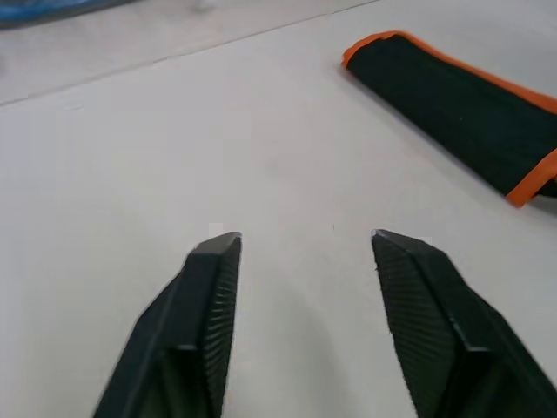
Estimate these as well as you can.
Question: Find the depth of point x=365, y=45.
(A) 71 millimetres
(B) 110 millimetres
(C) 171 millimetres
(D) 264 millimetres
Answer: D

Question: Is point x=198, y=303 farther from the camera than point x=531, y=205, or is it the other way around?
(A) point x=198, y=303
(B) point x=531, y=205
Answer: B

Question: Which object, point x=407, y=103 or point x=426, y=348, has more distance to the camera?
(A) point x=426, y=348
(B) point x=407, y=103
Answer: B

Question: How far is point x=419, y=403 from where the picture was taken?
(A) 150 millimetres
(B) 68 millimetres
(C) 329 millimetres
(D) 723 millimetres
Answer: B

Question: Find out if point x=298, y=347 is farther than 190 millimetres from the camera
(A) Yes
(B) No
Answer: B

